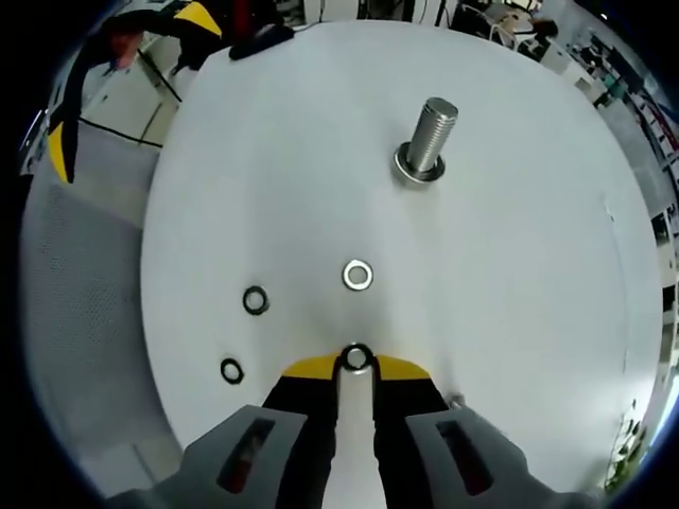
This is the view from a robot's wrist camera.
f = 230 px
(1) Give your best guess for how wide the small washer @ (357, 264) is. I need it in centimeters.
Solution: 1.8 centimeters.
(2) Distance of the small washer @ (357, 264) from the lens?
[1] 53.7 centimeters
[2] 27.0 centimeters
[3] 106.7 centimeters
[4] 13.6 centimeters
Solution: [4] 13.6 centimeters
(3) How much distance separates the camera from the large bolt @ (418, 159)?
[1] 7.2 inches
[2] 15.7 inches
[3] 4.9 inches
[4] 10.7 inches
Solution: [3] 4.9 inches
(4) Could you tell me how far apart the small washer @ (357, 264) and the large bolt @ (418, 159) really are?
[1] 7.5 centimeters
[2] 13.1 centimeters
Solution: [1] 7.5 centimeters
